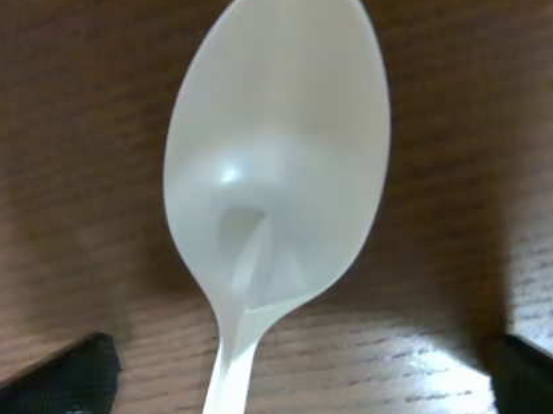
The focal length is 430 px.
pixel (169, 119) depth value ... 8.4 cm.
pixel (127, 183) depth value ... 8.9 cm.
pixel (489, 25) depth value ... 7.1 cm.
pixel (467, 290) depth value ... 8.8 cm.
pixel (104, 357) depth value ... 9.3 cm.
pixel (0, 316) depth value ... 10.5 cm.
